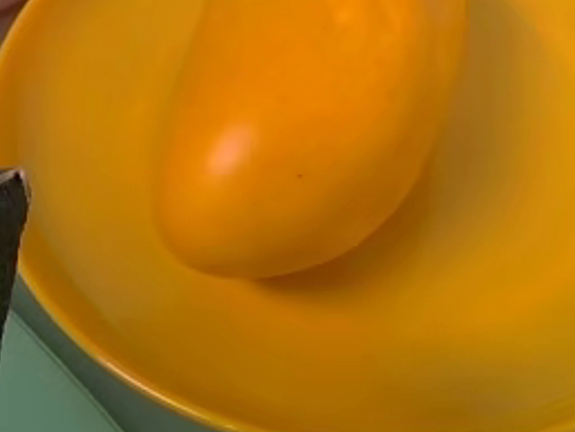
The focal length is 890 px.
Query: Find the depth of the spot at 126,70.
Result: I'd say 0.238 m.
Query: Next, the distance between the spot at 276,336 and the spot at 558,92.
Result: About 0.104 m.
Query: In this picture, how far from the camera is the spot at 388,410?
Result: Roughly 0.178 m from the viewpoint.
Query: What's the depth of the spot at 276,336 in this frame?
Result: That's 0.192 m.
